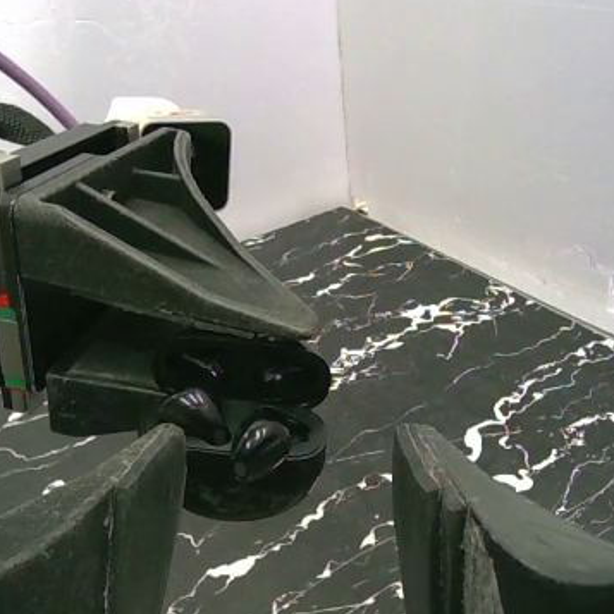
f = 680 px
<question>Is the small dark earbud at (191, 411) positioned less than 0.8 inches from the arm's fingertips? Return a boolean.</question>
<answer>false</answer>
